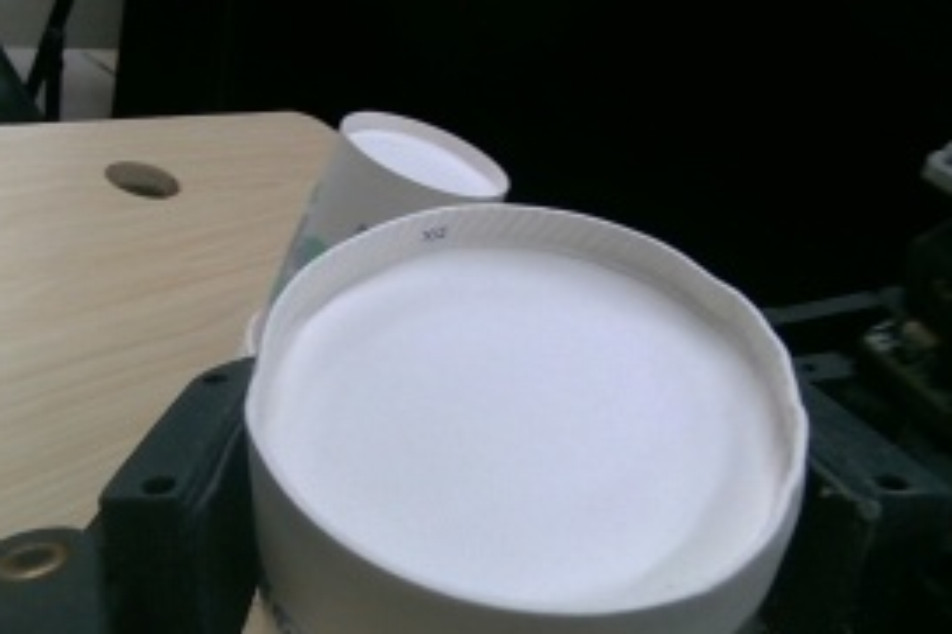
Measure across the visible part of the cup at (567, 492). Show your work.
Real size ≈ 5.2 cm
Edge pixels: (253, 492), (799, 492)
Size in the image = 799 − 253 = 546 px
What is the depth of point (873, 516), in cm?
6.9
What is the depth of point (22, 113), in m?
1.04
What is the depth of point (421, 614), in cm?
6.3
